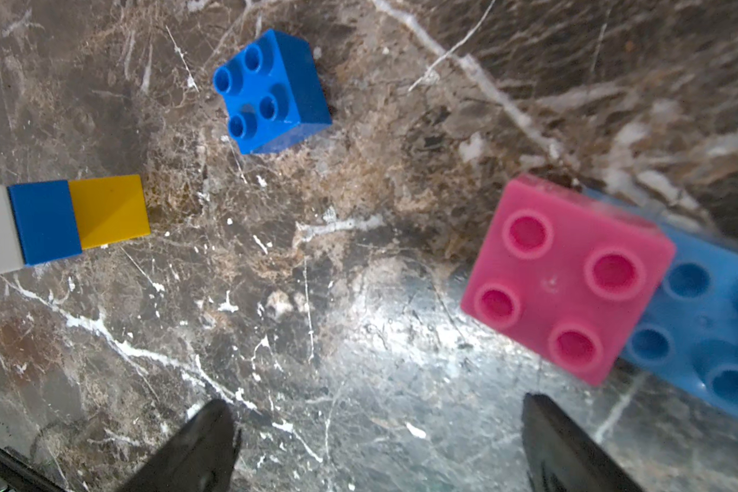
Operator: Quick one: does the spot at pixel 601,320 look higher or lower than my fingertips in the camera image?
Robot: Higher.
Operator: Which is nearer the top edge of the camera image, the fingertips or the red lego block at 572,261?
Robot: The red lego block at 572,261.
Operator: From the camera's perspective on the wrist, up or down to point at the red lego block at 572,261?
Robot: Up.
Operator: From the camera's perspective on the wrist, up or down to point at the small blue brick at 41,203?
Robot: Up.
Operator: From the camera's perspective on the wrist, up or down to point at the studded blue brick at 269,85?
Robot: Up.
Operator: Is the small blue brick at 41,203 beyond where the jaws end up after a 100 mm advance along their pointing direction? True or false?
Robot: False.
